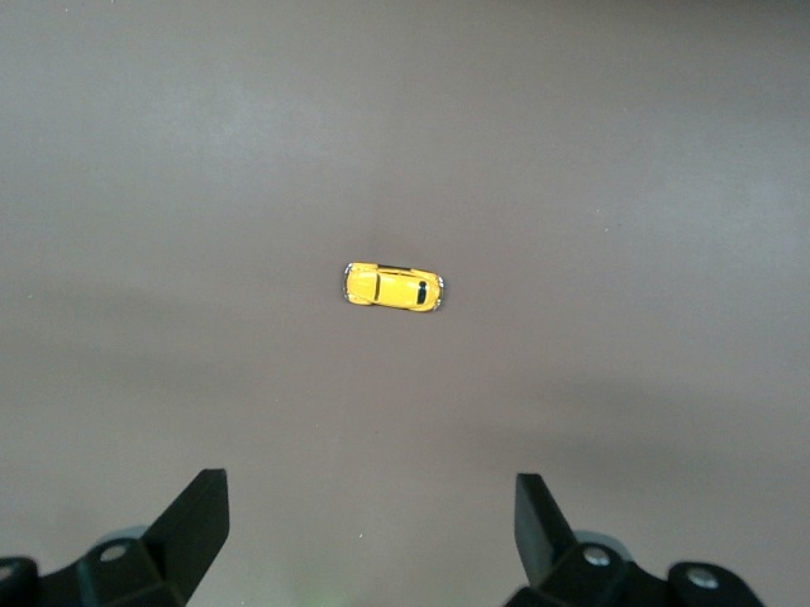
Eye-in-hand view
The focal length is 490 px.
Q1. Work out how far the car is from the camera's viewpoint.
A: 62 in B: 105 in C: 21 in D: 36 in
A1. C: 21 in

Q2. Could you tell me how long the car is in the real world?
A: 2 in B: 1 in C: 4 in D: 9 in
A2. C: 4 in

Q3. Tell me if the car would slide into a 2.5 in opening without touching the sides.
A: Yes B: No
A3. A: Yes

